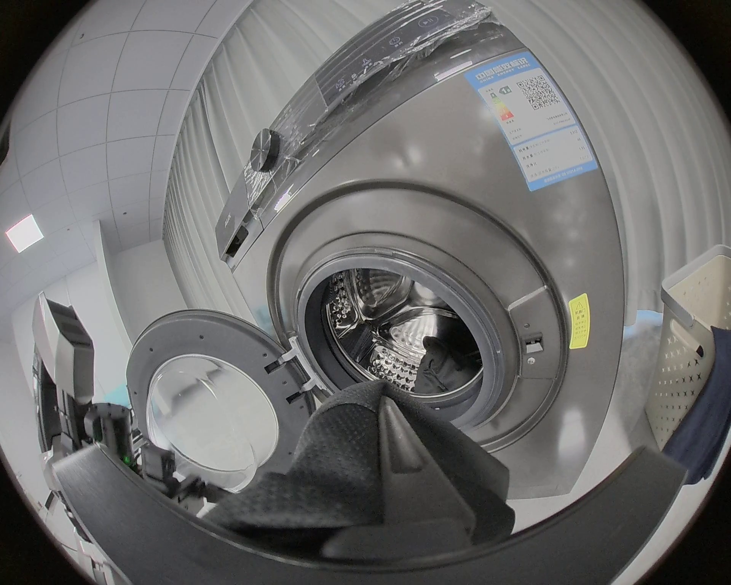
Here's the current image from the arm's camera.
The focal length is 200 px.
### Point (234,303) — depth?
162.5 centimetres

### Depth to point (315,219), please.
23.7 centimetres

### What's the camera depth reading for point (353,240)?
22.4 centimetres

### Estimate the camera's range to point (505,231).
13.8 centimetres

